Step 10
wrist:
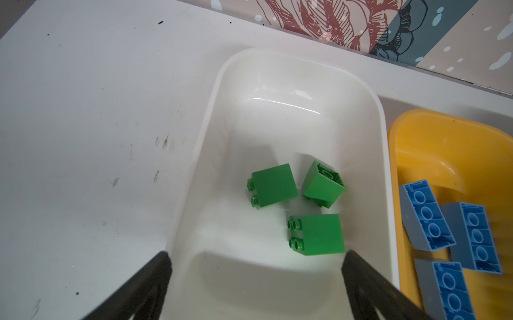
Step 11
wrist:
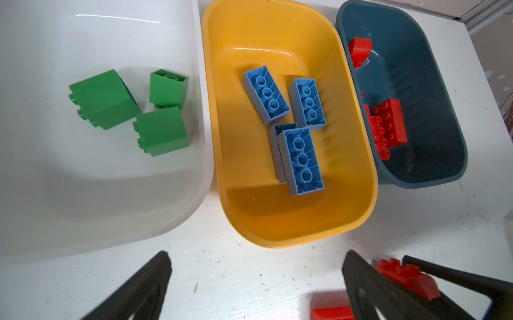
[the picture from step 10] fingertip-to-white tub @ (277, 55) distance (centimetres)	18
